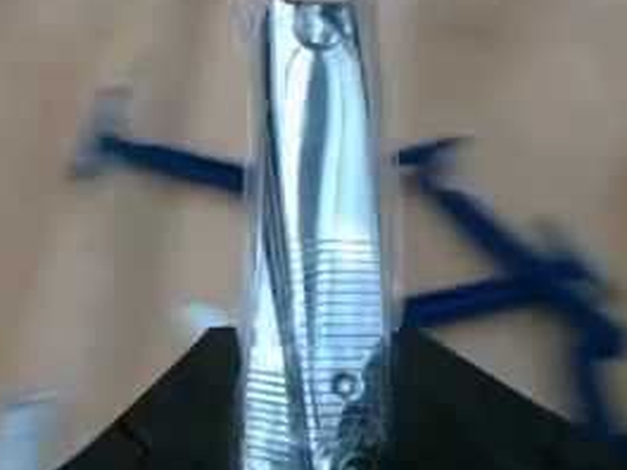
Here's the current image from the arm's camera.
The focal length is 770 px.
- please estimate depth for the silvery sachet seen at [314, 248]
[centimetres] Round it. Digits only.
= 10
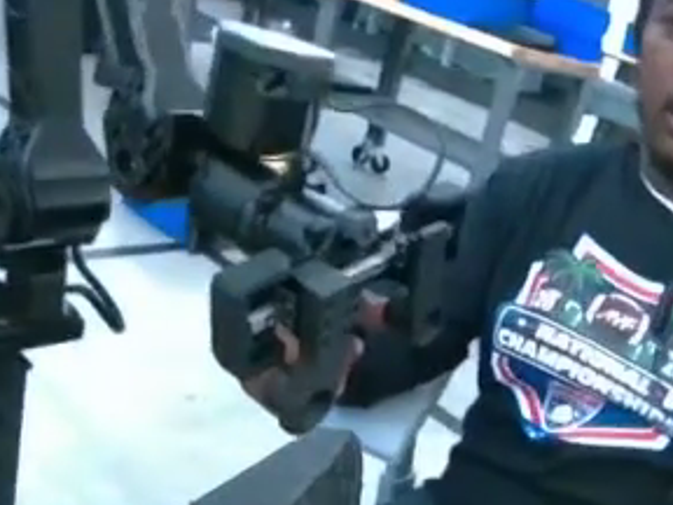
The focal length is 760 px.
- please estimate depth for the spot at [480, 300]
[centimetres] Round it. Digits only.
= 78
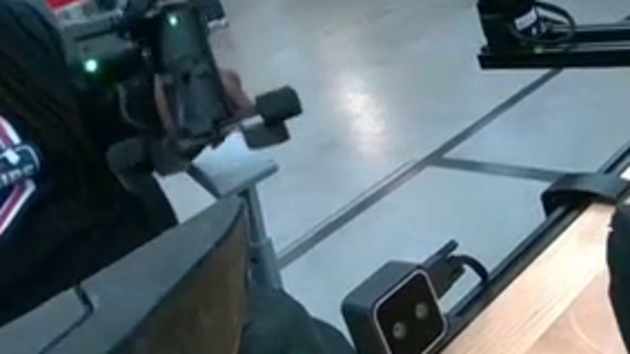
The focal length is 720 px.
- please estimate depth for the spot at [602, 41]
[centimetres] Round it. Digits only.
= 74
